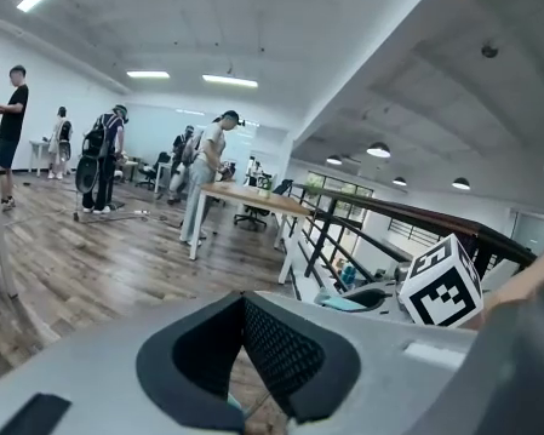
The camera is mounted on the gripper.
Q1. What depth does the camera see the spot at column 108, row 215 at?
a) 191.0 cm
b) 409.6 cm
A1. a)

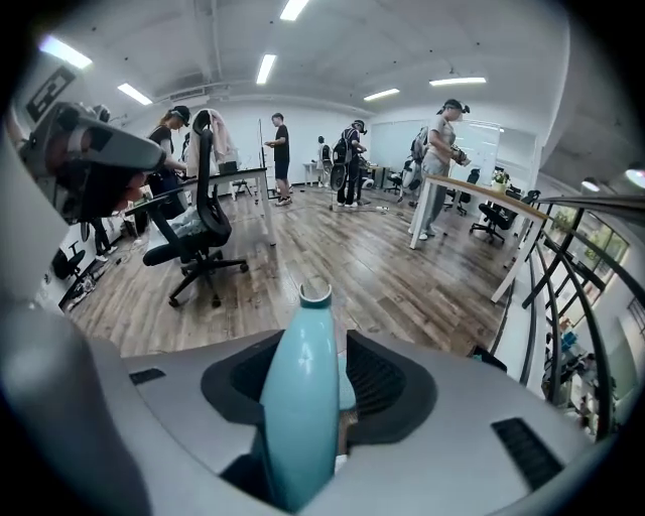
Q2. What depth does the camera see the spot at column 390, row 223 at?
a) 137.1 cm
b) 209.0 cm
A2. b)

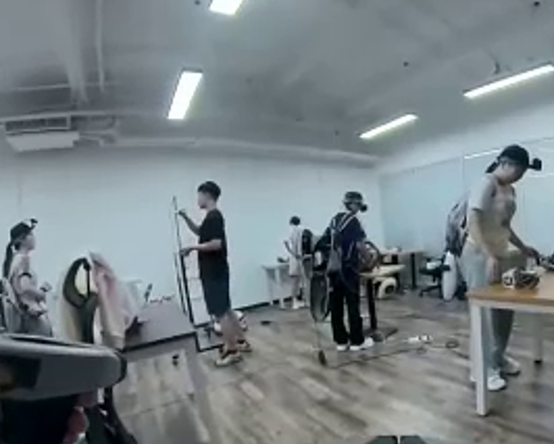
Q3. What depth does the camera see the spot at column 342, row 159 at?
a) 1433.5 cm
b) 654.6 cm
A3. b)

